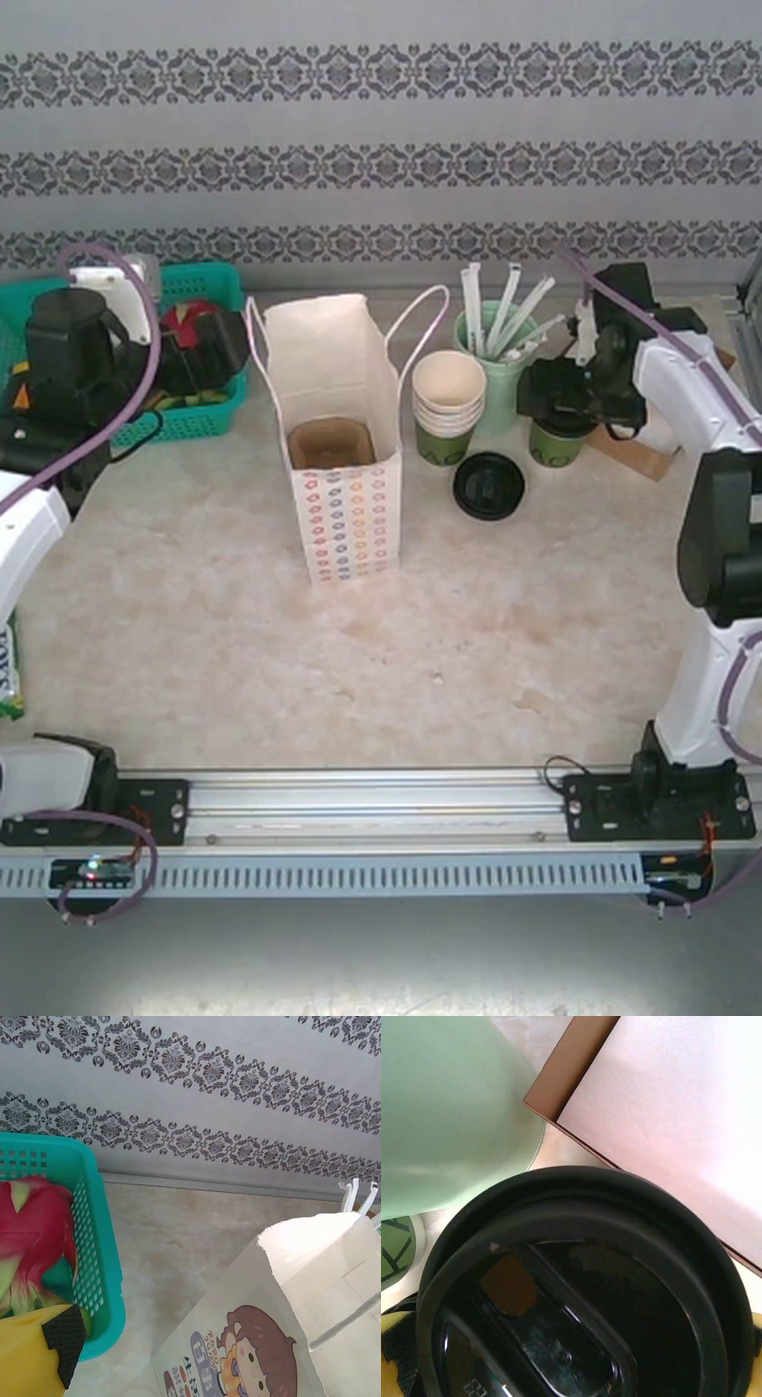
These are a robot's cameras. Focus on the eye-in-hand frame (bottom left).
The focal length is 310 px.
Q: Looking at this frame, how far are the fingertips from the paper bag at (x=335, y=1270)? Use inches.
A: 7.7 in
